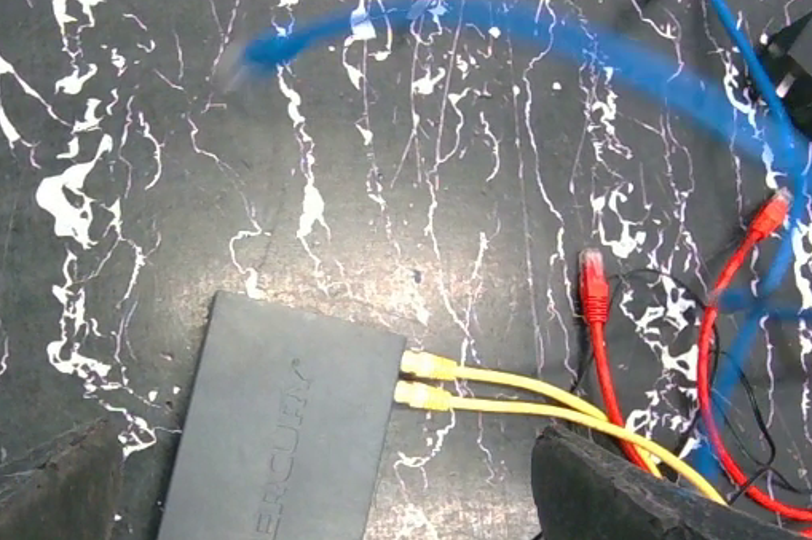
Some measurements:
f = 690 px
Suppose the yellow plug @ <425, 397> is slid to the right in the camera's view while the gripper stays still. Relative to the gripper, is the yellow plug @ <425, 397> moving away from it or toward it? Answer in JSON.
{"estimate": "away from it"}

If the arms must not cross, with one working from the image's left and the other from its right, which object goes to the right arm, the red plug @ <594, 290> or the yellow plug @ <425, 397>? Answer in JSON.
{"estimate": "the red plug"}

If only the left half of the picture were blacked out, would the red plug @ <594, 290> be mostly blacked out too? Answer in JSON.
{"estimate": "no"}

